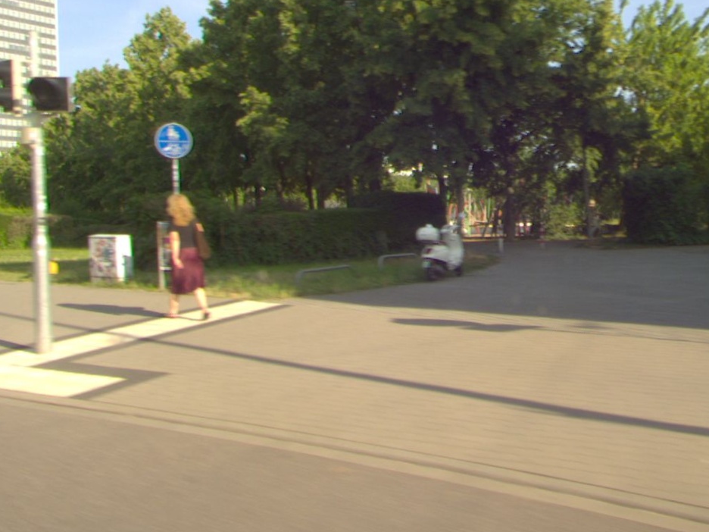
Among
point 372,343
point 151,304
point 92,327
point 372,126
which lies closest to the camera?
point 372,343

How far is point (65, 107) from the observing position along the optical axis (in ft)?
29.0

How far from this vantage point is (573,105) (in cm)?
2456

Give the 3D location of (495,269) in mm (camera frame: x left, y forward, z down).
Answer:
(-3477, 18179, 94)

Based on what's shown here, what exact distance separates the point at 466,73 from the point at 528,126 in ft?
38.5

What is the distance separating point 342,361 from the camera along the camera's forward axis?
7465 millimetres

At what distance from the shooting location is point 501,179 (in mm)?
35551

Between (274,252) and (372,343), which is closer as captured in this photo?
(372,343)

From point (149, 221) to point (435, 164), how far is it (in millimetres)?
7438

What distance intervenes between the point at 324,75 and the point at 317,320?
816 inches

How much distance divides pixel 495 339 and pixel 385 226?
1468 centimetres

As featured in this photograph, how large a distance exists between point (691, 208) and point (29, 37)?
21.0m

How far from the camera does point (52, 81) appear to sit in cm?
874

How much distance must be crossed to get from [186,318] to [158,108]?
37893mm

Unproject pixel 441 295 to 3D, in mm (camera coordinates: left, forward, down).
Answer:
(-1470, 12482, 484)

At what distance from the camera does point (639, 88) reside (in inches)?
1090

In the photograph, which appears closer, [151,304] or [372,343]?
[372,343]

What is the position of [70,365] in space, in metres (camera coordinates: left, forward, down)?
(2.85, 8.38, 0.97)

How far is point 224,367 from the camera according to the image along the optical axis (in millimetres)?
7678

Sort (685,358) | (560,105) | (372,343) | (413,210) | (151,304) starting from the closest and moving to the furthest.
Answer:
(685,358), (372,343), (151,304), (413,210), (560,105)

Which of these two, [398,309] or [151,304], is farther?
[151,304]

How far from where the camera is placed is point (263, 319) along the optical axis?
10190 millimetres

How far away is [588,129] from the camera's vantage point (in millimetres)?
23824
